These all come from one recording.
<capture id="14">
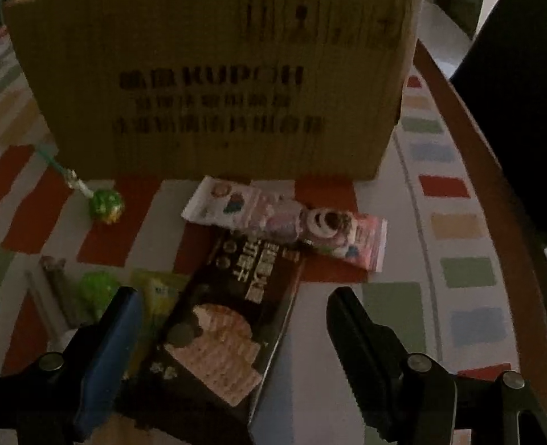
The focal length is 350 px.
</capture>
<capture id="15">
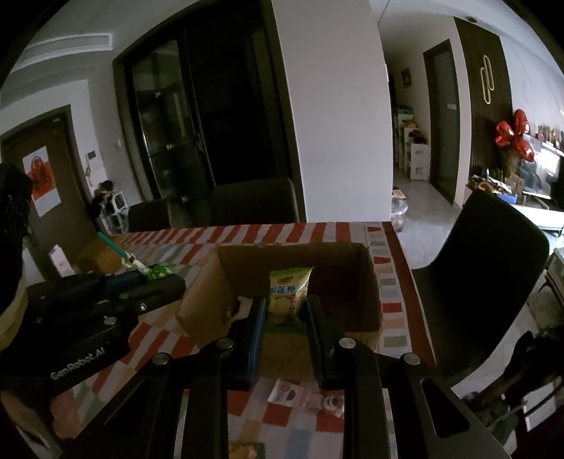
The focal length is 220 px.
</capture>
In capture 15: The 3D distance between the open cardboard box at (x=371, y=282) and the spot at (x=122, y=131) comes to 224 cm.
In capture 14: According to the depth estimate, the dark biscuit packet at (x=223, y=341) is 15 cm from the camera.
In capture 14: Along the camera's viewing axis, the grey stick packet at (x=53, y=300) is 16 cm out.
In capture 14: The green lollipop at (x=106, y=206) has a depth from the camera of 21 cm.
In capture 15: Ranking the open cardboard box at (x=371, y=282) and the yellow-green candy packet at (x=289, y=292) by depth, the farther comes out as the open cardboard box.
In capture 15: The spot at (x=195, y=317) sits 26 cm from the camera.
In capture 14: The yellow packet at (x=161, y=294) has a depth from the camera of 17 cm.
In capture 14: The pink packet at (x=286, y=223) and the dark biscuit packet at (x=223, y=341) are 9 cm apart.
